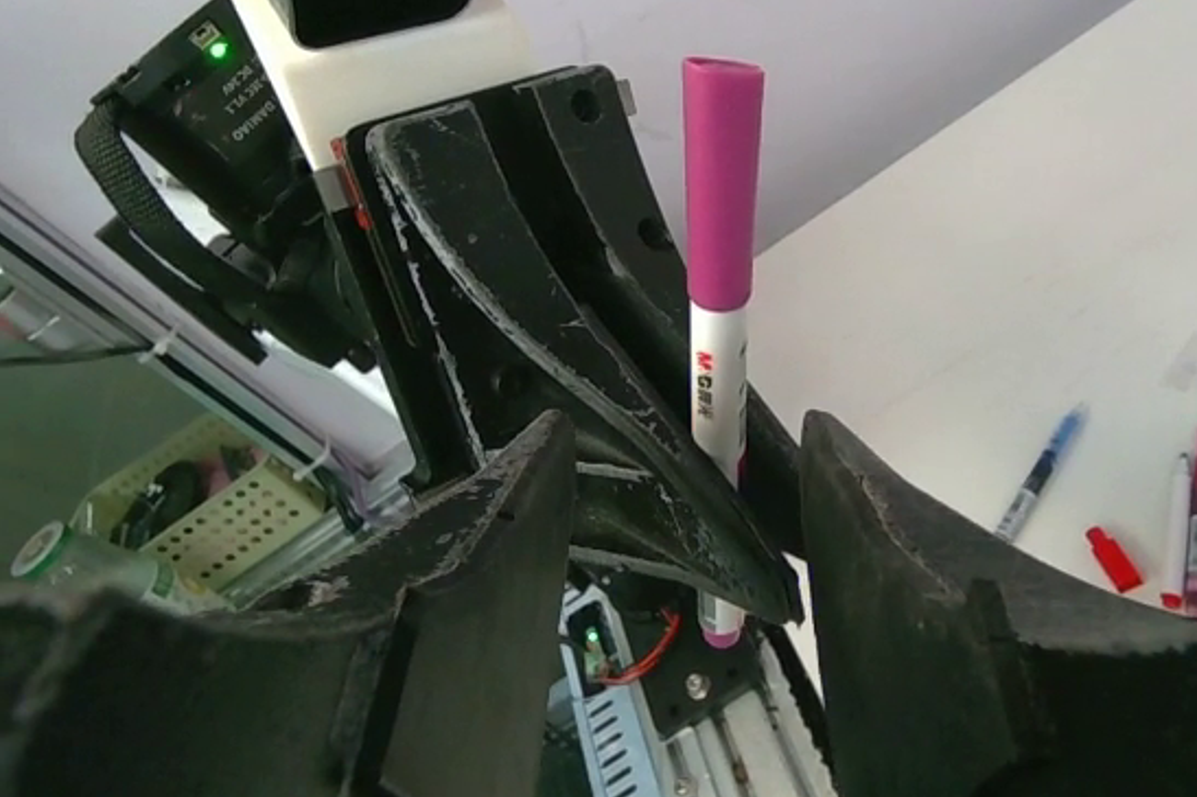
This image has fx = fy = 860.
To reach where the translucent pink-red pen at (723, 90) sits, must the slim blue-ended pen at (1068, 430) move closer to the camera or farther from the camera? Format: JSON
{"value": "closer"}
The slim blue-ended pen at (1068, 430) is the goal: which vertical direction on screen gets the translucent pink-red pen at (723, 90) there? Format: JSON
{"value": "down"}
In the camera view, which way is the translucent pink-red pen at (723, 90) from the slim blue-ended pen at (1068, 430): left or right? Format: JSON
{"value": "left"}
